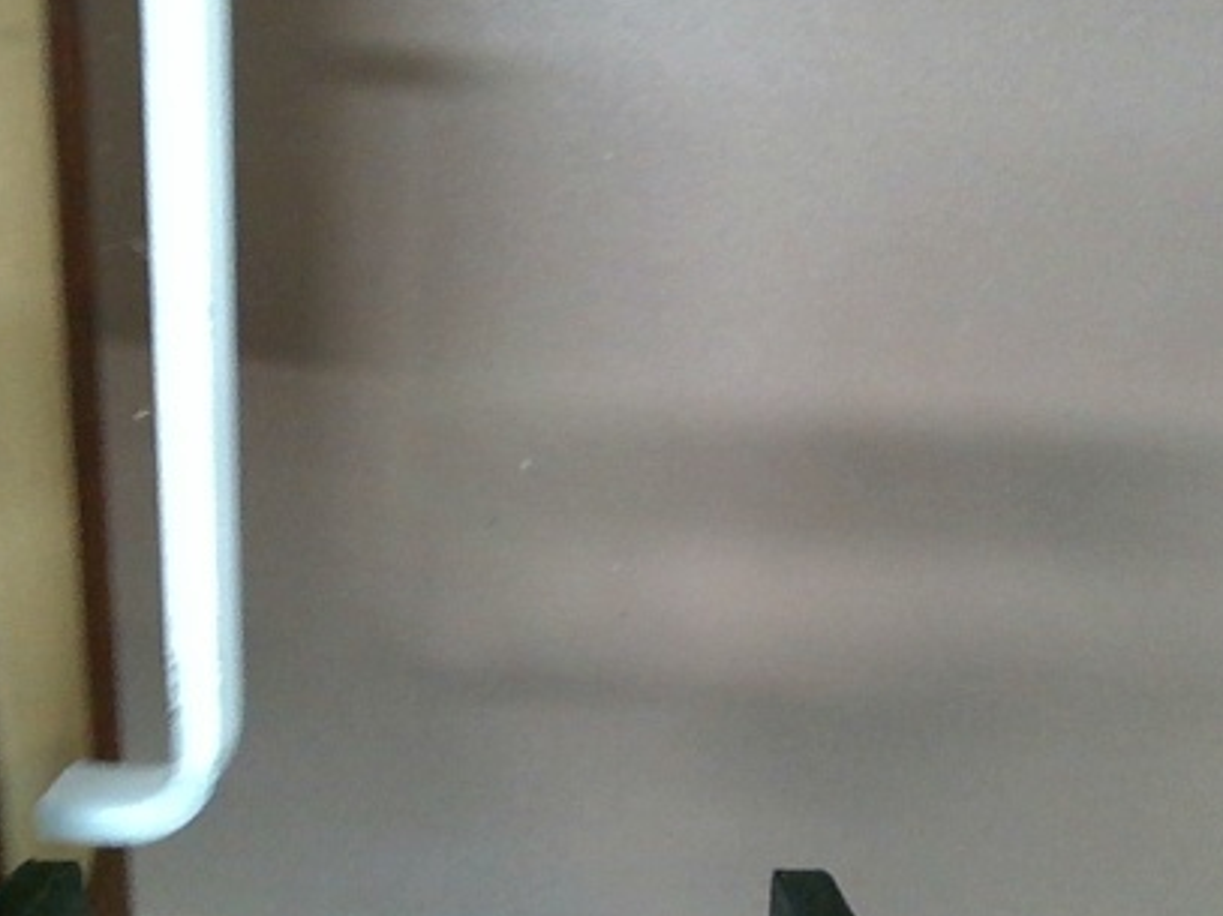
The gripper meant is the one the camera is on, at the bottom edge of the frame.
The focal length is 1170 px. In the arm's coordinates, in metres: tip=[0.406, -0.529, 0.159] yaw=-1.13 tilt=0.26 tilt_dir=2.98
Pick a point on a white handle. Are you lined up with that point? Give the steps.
White handle: at (103, 803)
Where the gripper would land: (554, 499)
Gap right in the image ≈ -0.056 m
Gap up in the image ≈ 0.000 m
Image right, in the arm's axes = (cos(yaw), sin(yaw)) = (cos(-1.13), sin(-1.13)) = (0.427, -0.904)
Image up, in the arm's axes = (-sin(yaw), cos(yaw)) = (0.904, 0.427)
Move = gap right × image right + gap up × image up = -0.056 × (0.427, -0.904) + 0.000 × (0.904, 0.427) = (-0.024, 0.051) m
Goal = tip + move = (0.406, -0.529) + (-0.024, 0.051) = (0.382, -0.478) m
Distance to move = √((-0.024)² + 0.051²) = 0.056 m
Lined up (within 0.02 m)? 0.056 ≥ 0.02, so no
